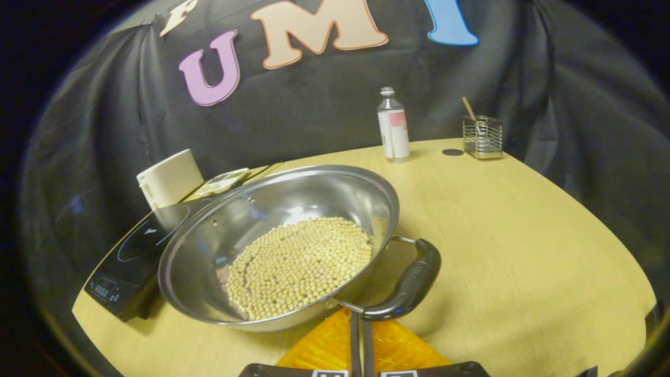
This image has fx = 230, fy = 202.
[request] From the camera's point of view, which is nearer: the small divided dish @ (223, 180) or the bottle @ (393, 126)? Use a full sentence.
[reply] Comparing the small divided dish @ (223, 180) and the bottle @ (393, 126), the smaller distance from the camera belongs to the bottle.
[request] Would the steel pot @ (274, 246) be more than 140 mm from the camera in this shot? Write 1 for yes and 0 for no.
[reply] 1
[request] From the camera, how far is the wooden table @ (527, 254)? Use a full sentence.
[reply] The wooden table @ (527, 254) has a depth from the camera of 167 mm.
